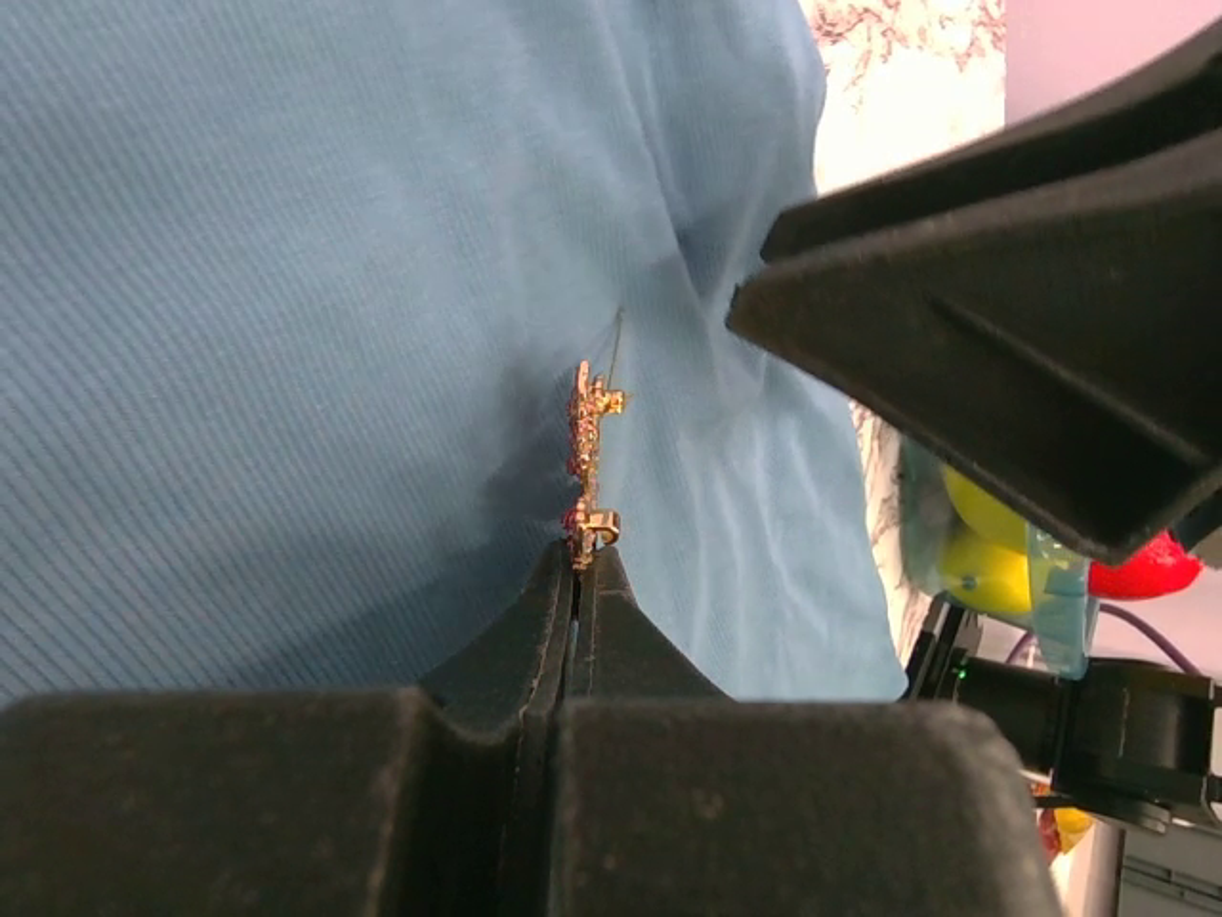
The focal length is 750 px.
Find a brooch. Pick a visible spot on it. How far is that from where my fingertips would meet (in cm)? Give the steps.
Where the fingertips would meet: at (584, 562), depth ≈ 14.9 cm
Brooch: at (592, 526), depth ≈ 12.4 cm
Ahead = object depth − fingertip depth = 12.4 − 14.9 = -2.5 cm
Right of the fingertips ≈ 0.3 cm
Down from the fingertips ≈ -0.9 cm
Distance = √(ahead² + right² + down²) = √((-2.5)² + 0.3² + (-0.9)²) = 2.7 cm
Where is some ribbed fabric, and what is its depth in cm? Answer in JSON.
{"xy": [319, 239], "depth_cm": 10.5}
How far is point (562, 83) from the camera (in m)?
0.139
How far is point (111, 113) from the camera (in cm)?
8.3
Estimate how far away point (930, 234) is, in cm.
11.5
